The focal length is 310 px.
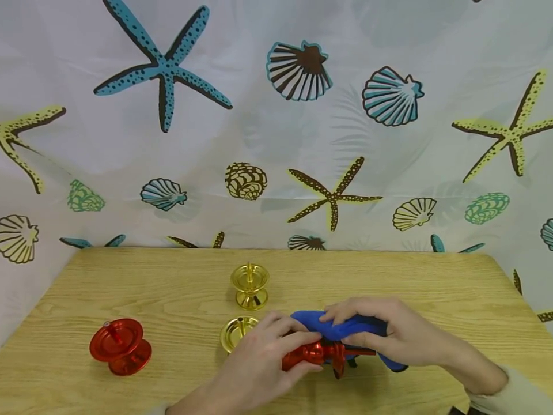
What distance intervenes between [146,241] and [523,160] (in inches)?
32.22

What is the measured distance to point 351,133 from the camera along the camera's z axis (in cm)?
51.1

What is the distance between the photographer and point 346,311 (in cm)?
37.2

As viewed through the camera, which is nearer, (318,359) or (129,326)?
(318,359)

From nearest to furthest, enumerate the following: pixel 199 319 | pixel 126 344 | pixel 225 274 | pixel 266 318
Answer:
1. pixel 266 318
2. pixel 126 344
3. pixel 199 319
4. pixel 225 274

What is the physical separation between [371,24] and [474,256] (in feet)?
2.065

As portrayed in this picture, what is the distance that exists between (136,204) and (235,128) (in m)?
0.307

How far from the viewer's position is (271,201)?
0.629 m

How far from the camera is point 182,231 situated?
72.1 centimetres

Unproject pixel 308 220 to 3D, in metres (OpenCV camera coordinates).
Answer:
(0.070, 0.033, 0.668)

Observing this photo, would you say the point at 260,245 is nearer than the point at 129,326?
No

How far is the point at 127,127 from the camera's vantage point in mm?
519

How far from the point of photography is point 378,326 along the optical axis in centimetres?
36.2

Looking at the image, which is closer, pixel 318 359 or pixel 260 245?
pixel 318 359

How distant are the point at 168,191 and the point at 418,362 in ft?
1.714

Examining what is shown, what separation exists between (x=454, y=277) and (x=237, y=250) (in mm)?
506

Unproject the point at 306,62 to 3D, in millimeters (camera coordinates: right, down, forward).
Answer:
(42, -226, 428)

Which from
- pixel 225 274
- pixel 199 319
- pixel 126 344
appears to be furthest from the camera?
pixel 225 274

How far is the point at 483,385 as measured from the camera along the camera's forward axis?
324 mm

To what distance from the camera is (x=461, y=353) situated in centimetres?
33.2

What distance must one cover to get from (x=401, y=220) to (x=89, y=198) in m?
0.672

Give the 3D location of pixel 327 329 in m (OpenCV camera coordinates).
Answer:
(0.066, 0.173, 0.388)

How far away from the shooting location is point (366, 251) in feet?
2.431
